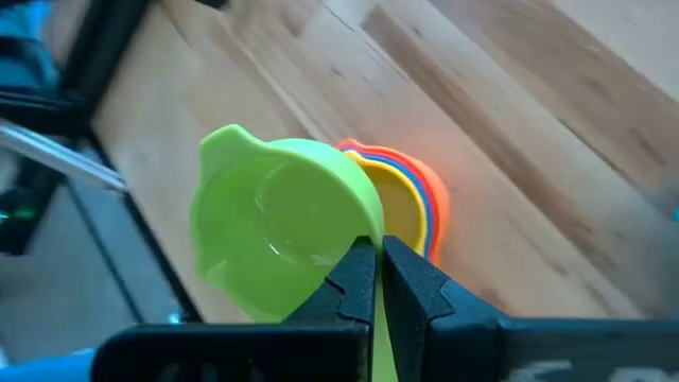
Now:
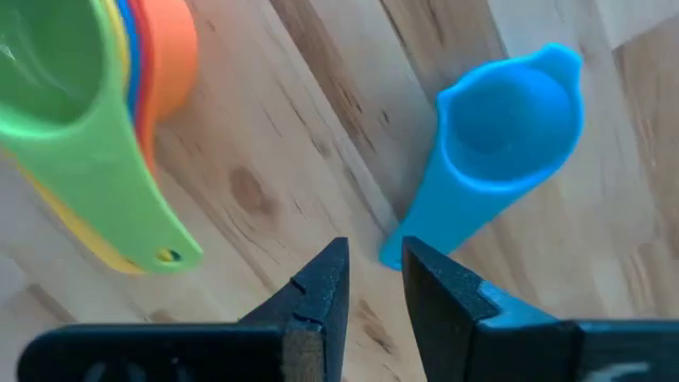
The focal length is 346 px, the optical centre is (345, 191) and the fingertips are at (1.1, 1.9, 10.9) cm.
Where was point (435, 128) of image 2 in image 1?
out of view
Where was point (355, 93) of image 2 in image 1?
[583, 220]
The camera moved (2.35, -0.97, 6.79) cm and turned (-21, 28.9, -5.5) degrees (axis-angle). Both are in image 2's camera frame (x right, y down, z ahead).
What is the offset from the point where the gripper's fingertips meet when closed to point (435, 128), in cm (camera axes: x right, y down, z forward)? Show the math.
In image 1: out of view, so can't triangulate
Estimated depth ≈ 18.2 cm
Right of the camera = (x - centre x) * depth / focal length = (435 - 345) * 18.2 / 346 = 4.7 cm
Down from the camera = (y - centre y) * depth / focal length = (128 - 191) * 18.2 / 346 = -3.3 cm
From the fingertips = (right, down, depth) - fingertips = (4.7, -3.3, 18.2) - (1.1, 1.9, 10.9) = (3.6, -5.2, 7.3) cm
Would the fingertips close on that exact spot? no
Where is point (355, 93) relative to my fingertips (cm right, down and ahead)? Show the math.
In image 1: (583, 220)
Lens distortion: small, but the point shifts too little to triangulate reliably
Estimated depth ≈ 17.5 cm
Right of the camera = (x - centre x) * depth / focal length = (355 - 345) * 17.5 / 346 = 0.5 cm
Down from the camera = (y - centre y) * depth / focal length = (93 - 191) * 17.5 / 346 = -5.0 cm
From the fingertips = (right, down, depth) - fingertips = (0.5, -5.0, 17.5) - (1.1, 1.9, 10.9) = (-0.6, -6.9, 6.6) cm
Would the fingertips close on that exact spot? no
